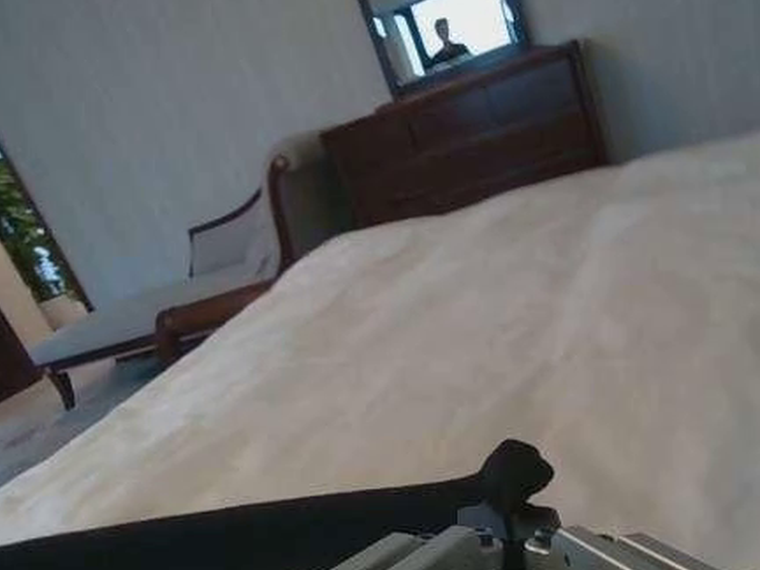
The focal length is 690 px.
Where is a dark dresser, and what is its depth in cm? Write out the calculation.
Position in the image: (511, 125)
Edges: (342, 175), (591, 99)
Size in pixels = √((591 - 342)² + (175 - 99)²) = 260 px
Physical size ≈ 110.7 cm
Depth = focal length · physical size / size in pixels = 690 · 110.7 / 260 = 293.8 cm
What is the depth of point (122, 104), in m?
3.632
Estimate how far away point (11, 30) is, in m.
3.588
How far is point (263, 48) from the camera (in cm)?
334.6
